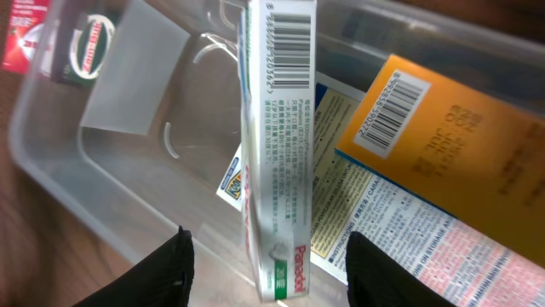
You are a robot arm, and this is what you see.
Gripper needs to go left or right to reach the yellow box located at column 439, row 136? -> right
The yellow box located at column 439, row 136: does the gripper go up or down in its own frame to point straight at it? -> up
